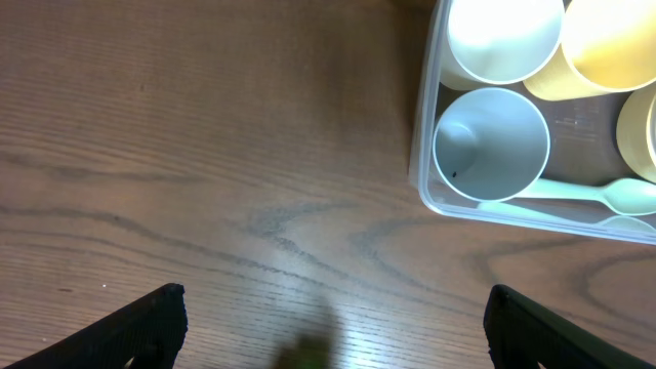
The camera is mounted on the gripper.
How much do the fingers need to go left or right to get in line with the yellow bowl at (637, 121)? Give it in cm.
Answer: Something like 25.2cm to the right.
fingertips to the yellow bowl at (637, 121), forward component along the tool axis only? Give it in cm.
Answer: I'd say 19.6cm.
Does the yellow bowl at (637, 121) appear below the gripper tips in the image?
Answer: No.
